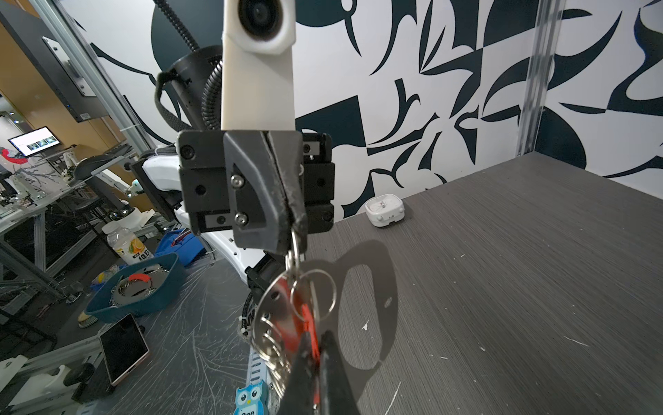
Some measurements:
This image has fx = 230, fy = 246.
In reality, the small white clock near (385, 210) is 9.6 cm wide.
